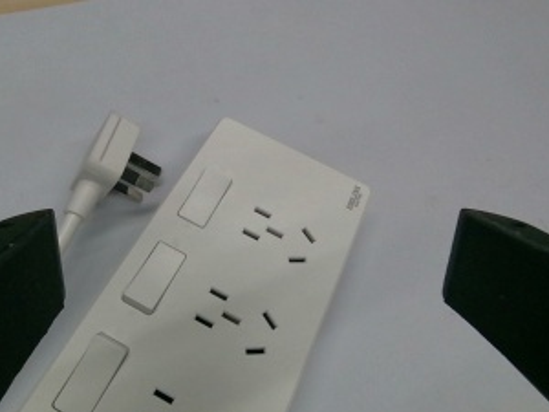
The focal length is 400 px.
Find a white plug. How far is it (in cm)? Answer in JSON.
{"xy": [114, 169], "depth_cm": 17.6}
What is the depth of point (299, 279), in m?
0.171
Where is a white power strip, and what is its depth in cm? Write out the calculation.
Position in the image: (180, 363)
Opposite edges: (121, 267), (296, 387)
Size in the image = √((296 − 121)² + (387 − 267)²) = 212 px
True size ≈ 8.4 cm
Depth = focal length × true size / size in the image = 400 × 8.4 / 212 = 15.8 cm
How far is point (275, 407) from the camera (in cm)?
14.8
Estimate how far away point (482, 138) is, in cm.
25.3
